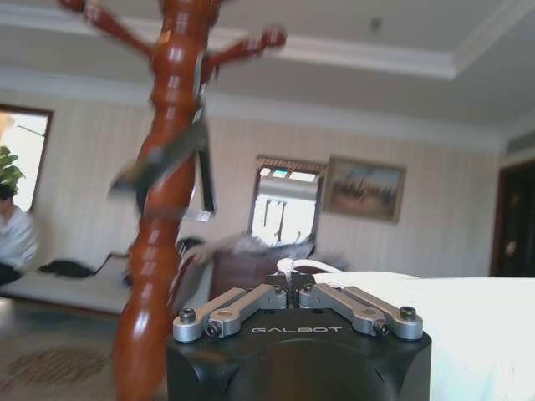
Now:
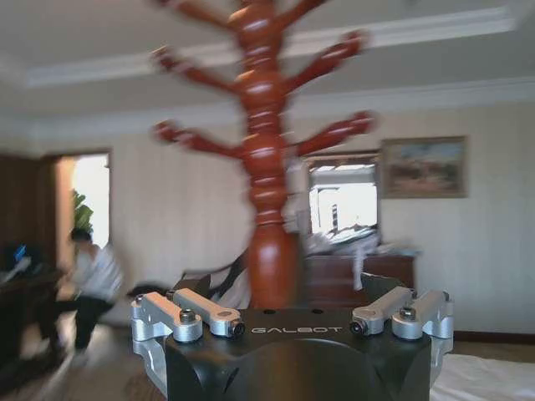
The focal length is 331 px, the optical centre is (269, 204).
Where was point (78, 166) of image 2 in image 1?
[15, 123]
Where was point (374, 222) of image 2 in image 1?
[311, 232]
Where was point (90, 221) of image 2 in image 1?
[17, 185]
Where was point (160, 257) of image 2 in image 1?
[86, 235]
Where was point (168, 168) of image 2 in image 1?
[114, 143]
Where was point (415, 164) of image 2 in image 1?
[357, 185]
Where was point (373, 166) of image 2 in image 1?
[318, 179]
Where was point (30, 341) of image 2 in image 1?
out of view
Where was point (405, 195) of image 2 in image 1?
[343, 211]
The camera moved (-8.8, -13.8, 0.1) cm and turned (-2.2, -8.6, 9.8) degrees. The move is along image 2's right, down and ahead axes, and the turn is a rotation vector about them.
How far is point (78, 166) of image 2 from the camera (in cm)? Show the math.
In image 1: (15, 123)
Lens distortion: small
Corrected for the turn = (15, 123) rotated by (2.2, 8.6, -9.8) degrees = (75, 155)
Disparity in y = 155 − 166 = -11 px
Pixels from centre = 155 − 204 = -49 px
Depth = (focal length × move down − pixels from centre × move ahead) ÷ disparity = (331 × (-13.8) − (-49) × 0.1) ÷ (-11) = (-4567.8 − (-4.9)) ÷ (-11) = -4562.9 ÷ (-11) = 414.8 cm
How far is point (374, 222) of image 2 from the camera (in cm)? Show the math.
In image 1: (311, 232)
Lens distortion: small
Corrected for the turn = (311, 232) rotated by (2.2, 8.6, -9.8) degrees = (366, 208)
Disparity in y = 208 − 222 = -14 px
Pixels from centre = 208 − 204 = 4 px
Depth = (focal length × move down − pixels from centre × move ahead) ÷ disparity = (331 × (-13.8) − 4 × 0.1) ÷ (-14) = (-4567.8 − 0.4) ÷ (-14) = -4568.2 ÷ (-14) = 326.3 cm
